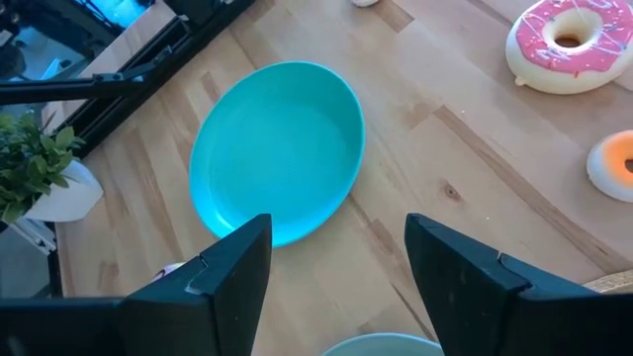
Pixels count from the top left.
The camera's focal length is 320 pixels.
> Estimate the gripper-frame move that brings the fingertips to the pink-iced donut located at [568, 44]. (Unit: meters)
right: 0.187 m / up: 0.064 m / forward: 0.175 m
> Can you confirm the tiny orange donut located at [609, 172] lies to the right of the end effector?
yes
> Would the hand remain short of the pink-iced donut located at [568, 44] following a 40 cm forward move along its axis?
no
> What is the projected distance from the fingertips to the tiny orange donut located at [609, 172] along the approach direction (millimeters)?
103 mm
